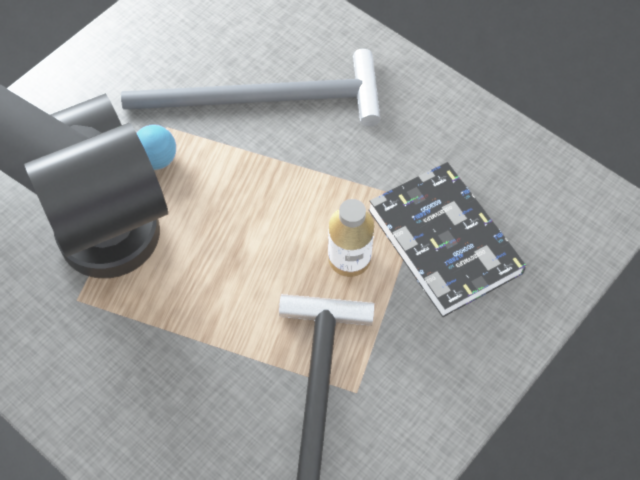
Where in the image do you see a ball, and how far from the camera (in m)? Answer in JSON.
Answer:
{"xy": [158, 145], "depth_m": 1.187}

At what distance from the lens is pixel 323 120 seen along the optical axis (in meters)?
1.270

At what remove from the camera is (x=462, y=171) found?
1231 millimetres

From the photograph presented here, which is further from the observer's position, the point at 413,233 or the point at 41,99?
the point at 41,99

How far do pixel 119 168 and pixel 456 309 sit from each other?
1.527 ft

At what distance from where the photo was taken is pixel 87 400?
1.082 m

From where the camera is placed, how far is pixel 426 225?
1165 millimetres

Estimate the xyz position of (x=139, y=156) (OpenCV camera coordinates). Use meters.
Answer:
(-0.164, -0.076, 0.862)

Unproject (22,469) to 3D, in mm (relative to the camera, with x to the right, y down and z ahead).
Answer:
(-592, 457, 1894)

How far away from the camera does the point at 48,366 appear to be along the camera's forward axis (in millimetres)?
1101

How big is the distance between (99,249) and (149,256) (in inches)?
2.44

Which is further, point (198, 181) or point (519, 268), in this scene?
point (198, 181)

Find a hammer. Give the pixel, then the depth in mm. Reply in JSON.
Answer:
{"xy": [320, 367], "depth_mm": 1074}

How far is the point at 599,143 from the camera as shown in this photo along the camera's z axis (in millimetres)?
2273

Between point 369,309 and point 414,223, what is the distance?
0.131m

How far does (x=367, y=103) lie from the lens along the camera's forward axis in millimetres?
1251

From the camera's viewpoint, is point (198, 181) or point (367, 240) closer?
point (367, 240)

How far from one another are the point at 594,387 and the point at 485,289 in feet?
3.125

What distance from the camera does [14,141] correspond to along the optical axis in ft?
2.964
